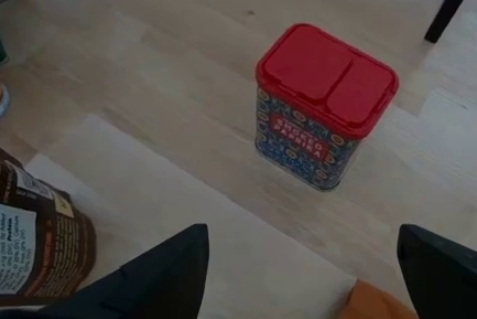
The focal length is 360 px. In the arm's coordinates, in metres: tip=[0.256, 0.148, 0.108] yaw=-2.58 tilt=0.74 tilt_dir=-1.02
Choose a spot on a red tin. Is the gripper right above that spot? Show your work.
Red tin: at (325, 103)
Spot straight below the gripper: (286, 277)
Gap right in the picture ≈ 0.015 m
Gap up in the picture ≈ 0.075 m
Picture right, in the arm's axes = (cos(yaw), sin(yaw)) = (cos(-2.58), sin(-2.58)) = (-0.846, -0.533)
Picture up, in the arm's axes = (-sin(yaw), cos(yaw)) = (0.533, -0.846)
Move = gap right * picture right + gap up * picture up = 0.015 * (-0.846, -0.533) + 0.075 * (0.533, -0.846) = (0.027, -0.071) m
Goal = tip + move = (0.256, 0.148) + (0.027, -0.071) = (0.283, 0.077) m
Length of the move = sqrt(0.027^2 + (-0.071)^2) = 0.076 m
Lined up (within 0.02 m)? 0.076 >= 0.02, so no
